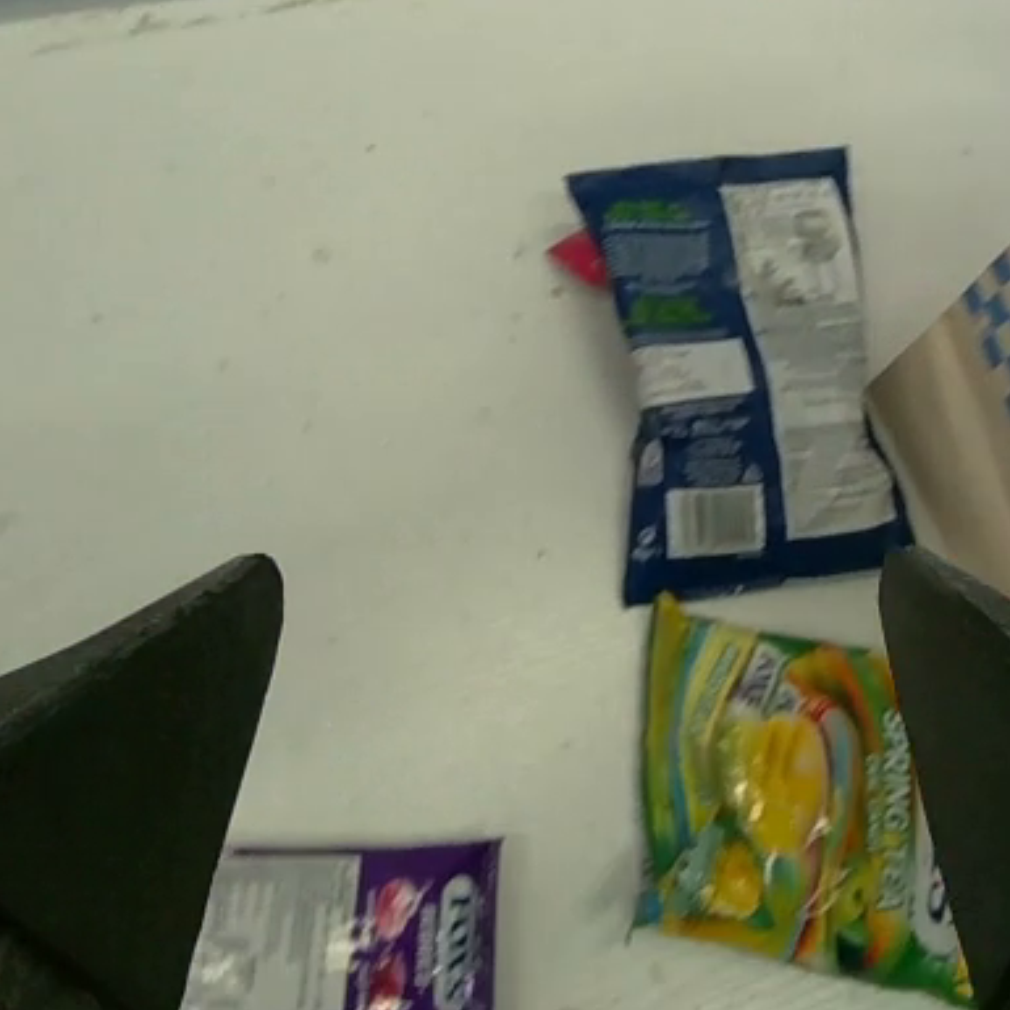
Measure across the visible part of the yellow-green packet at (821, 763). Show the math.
Actual size ≈ 11.5 cm
Edge pixels: (775, 955), (849, 649)
Size in the image = √((849 - 775)² + (955 - 649)²) = 315 px
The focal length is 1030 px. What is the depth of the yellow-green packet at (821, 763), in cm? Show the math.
Depth = focal length × actual size / size in the image = 1030 × 11.5 / 315 = 37.6 cm
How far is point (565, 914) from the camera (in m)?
0.379
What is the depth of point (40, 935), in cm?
8.5
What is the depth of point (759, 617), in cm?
43.6
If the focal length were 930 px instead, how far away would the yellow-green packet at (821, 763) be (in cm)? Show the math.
Depth = focal length × actual size / size in the image = 930 × 11.5 / 315 = 34.0 cm
